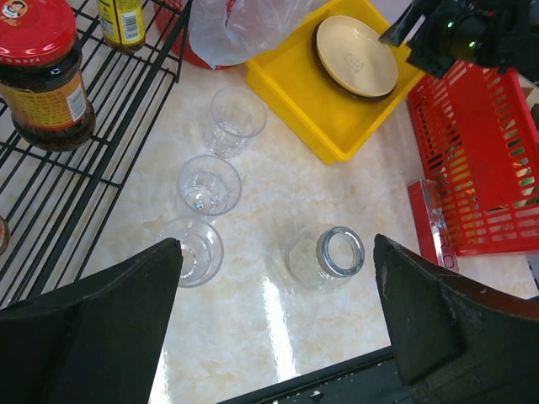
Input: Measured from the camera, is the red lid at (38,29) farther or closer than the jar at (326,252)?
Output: Closer.
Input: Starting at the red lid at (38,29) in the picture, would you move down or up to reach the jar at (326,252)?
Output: Down.
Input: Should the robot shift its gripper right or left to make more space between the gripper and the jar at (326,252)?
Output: Left.
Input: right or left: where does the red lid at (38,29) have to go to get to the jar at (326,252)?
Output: Right.
